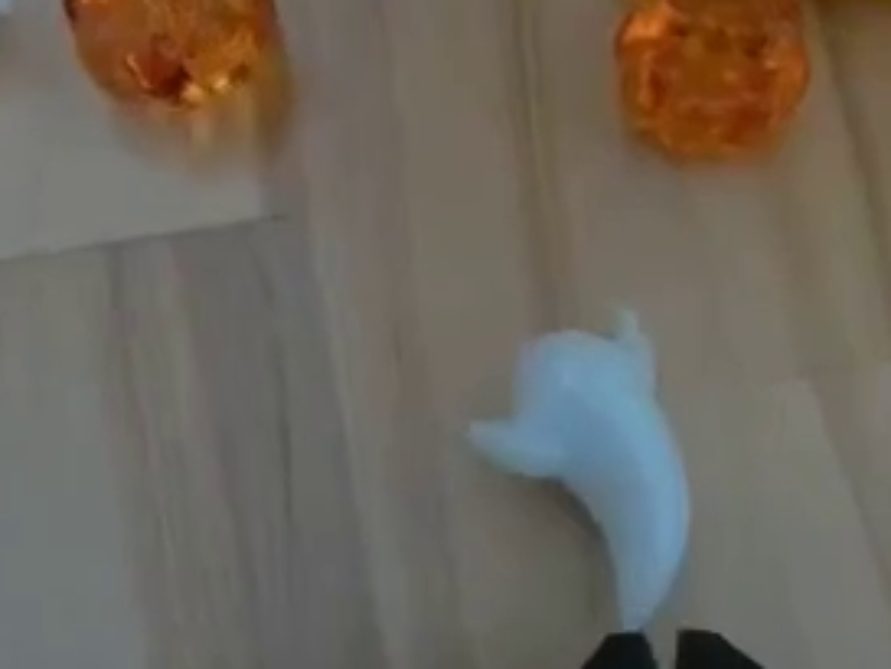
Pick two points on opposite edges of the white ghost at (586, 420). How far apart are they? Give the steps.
True span: about 2.9 cm
Edge pixels: (527, 347), (686, 546)
Apparent span = sqrt((686 - 527)^2 + (546 - 347)^2) = 255 px
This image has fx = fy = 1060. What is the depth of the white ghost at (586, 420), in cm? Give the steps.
Depth = focal length * true span / apparent span = 1060 * 2.9 / 255 = 12.1 cm
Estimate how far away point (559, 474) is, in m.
0.12
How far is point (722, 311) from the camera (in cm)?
12.5
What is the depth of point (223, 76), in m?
0.12
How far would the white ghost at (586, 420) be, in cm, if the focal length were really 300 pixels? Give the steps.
Depth = focal length * true span / apparent span = 300 * 2.9 / 255 = 3.4 cm
